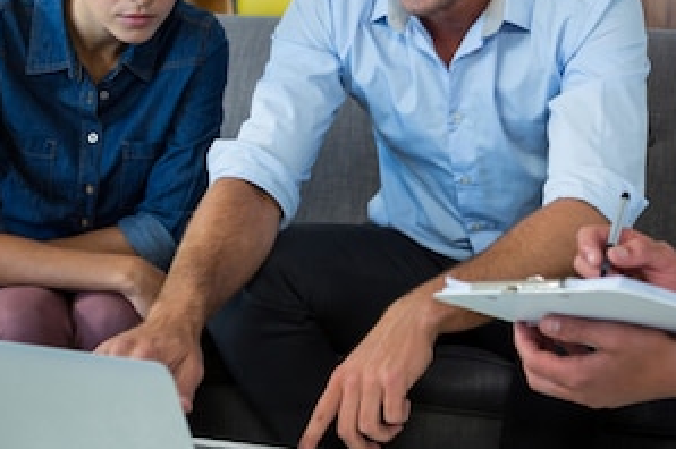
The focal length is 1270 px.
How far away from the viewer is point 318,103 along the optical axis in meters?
1.89

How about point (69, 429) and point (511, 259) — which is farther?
point (511, 259)

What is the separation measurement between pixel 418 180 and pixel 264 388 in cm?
40

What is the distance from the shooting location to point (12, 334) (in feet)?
5.84

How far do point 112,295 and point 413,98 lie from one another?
20.1 inches

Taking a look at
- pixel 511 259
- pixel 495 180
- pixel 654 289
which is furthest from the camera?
pixel 495 180

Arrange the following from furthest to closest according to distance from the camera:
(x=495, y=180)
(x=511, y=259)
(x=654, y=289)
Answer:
(x=495, y=180)
(x=511, y=259)
(x=654, y=289)

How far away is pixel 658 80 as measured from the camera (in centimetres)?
212

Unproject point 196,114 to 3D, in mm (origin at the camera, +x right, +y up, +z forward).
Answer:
(-213, 167, 1948)

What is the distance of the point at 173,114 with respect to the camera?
1.96 meters

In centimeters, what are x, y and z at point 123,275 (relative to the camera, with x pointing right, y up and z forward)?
(-29, -7, 178)

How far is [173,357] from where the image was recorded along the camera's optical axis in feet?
4.73

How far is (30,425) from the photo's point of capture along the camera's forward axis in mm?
1062

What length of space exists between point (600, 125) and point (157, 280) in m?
0.64

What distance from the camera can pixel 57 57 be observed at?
1909 millimetres

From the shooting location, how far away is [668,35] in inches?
85.0

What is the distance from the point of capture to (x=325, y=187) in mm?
2336

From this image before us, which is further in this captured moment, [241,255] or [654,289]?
[241,255]

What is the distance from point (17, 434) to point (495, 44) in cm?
98

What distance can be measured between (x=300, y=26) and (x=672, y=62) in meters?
0.66

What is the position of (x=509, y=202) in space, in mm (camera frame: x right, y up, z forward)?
(251, 31, 1855)

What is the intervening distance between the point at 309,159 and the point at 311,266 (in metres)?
0.16

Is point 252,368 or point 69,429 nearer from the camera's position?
point 69,429
